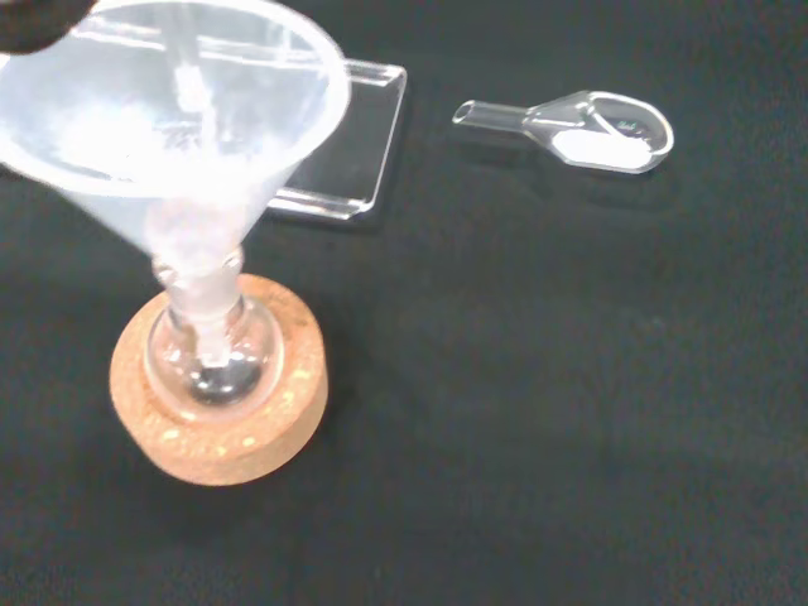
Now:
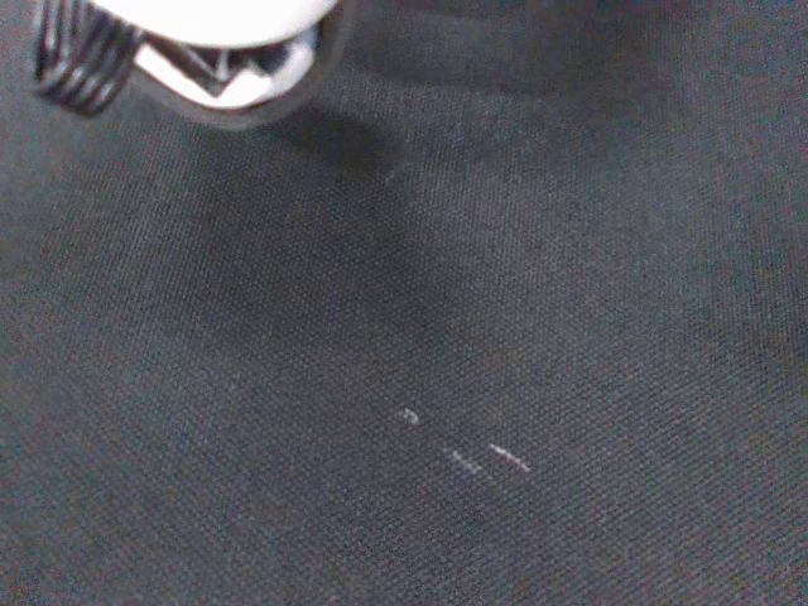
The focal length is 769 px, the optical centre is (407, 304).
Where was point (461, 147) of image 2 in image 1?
[639, 224]
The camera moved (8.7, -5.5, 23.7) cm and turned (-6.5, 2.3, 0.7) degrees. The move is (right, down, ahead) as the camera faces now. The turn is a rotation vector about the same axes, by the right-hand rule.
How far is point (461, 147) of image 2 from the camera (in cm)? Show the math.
In image 1: (639, 224)
Lens distortion: small
With the camera's turn undone = (639, 224) rotated by (6.5, -2.3, -0.7) degrees = (608, 133)
Parallax in x = 608 - 461 = 147 px
Pixels from centre = 608 - 407 = 201 px
Depth = (focal length · move right - pixels from centre · move ahead) / parallax = (769 · 8.7 - 201 · 23.7) / 147 = (6690.3 - 4763.7) / 147 = 1926.6 / 147 = 13.1 cm
